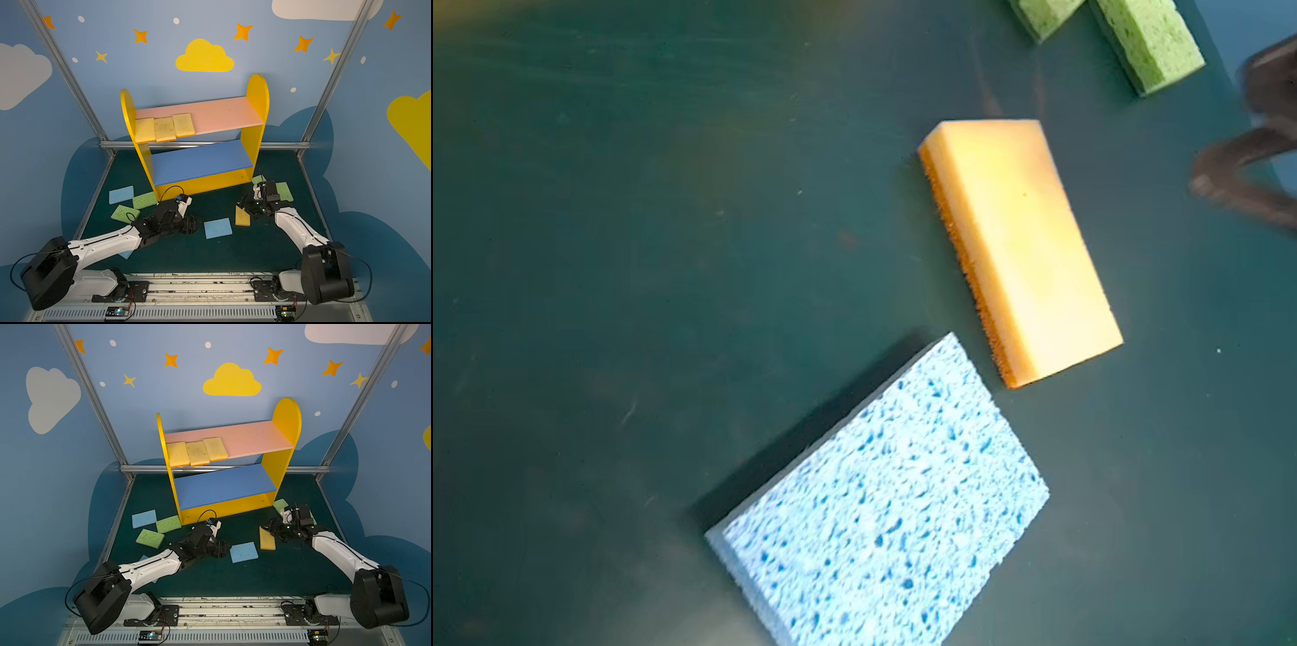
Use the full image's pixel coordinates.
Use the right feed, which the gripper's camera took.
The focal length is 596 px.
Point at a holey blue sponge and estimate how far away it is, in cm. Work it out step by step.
Pixel: (878, 532)
Opposite edges: (816, 439), (963, 615)
Size in pixels = √((963 − 816)² + (615 − 439)²) = 229 px
Actual size ≈ 7.8 cm
Distance = focal length × actual size ÷ size in pixels = 596 × 7.8 ÷ 229 = 20.3 cm
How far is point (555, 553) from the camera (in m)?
0.163
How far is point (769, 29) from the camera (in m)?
0.248
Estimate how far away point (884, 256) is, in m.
0.253
